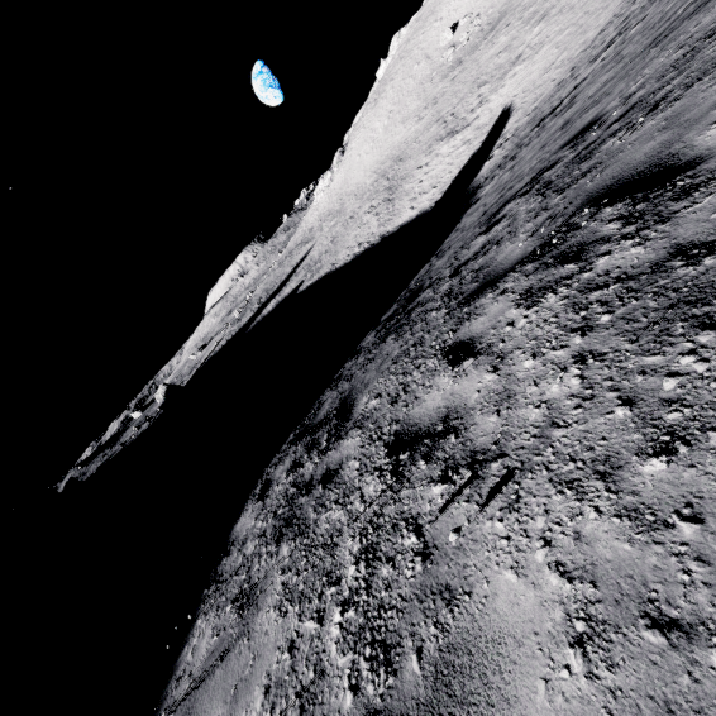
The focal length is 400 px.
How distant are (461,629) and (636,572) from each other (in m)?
0.81

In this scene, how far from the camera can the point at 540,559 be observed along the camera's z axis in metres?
1.74

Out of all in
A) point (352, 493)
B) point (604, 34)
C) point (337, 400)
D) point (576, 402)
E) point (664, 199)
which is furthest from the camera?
point (604, 34)

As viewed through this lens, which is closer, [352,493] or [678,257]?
[678,257]

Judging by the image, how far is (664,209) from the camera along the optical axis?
2739mm

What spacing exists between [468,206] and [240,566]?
57.9ft

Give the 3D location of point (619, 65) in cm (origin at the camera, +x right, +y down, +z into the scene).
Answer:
(597, -669, 905)

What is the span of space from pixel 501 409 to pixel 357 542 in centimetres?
147

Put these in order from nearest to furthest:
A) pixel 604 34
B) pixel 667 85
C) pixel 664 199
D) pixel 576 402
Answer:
pixel 576 402
pixel 664 199
pixel 667 85
pixel 604 34

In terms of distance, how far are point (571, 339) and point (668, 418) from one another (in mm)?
952

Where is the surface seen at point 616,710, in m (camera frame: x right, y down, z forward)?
(0.76, 1.04, 1.22)

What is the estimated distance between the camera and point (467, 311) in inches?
174

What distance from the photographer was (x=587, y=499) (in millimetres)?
1748

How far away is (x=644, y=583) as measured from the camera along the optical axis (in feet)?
4.51

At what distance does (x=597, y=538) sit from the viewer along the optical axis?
1.60 meters

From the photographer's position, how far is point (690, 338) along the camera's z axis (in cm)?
189

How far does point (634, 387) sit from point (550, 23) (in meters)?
38.3

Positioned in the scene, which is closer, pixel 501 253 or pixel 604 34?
pixel 501 253

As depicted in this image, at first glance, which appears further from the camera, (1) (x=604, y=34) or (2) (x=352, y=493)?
(1) (x=604, y=34)

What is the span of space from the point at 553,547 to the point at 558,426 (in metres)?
0.66

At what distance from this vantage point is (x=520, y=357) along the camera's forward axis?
2.93 metres

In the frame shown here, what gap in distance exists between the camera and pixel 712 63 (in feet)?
12.4

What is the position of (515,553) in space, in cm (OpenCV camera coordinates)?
(72, 89, 187)
